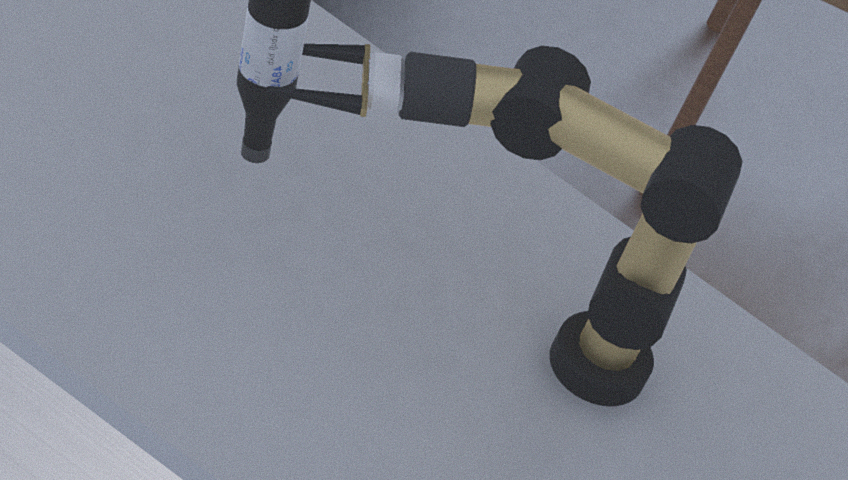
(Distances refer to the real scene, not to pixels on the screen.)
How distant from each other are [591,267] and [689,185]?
1.207 ft

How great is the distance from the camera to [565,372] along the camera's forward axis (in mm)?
3530

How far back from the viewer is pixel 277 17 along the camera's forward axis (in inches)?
132.70

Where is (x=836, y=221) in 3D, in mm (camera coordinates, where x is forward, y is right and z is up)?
(4752, 562, 25)

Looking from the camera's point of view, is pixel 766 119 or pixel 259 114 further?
pixel 766 119

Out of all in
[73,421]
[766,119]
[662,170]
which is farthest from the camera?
[766,119]

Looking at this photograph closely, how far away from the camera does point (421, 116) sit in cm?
345.1

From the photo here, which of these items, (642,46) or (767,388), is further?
(642,46)

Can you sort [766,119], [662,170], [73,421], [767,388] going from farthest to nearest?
1. [766,119]
2. [767,388]
3. [662,170]
4. [73,421]

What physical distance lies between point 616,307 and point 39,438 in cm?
93.0

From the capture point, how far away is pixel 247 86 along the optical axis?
344.1cm

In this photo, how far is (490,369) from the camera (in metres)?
3.528

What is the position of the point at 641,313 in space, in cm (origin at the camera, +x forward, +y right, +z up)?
(344.5, 21.5, -7.3)

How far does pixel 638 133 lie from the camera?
11.113 ft

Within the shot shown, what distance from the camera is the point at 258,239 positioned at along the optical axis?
139.70 inches

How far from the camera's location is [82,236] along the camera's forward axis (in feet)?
11.408

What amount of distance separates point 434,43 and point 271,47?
1.355 metres

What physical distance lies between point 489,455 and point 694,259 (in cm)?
121.7

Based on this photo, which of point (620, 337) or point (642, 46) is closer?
point (620, 337)

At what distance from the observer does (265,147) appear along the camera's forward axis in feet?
11.520

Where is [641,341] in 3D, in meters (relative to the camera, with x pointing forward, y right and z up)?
(3.469, 0.216, -0.101)

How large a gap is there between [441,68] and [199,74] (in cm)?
34.9

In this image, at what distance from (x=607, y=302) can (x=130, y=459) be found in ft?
3.061
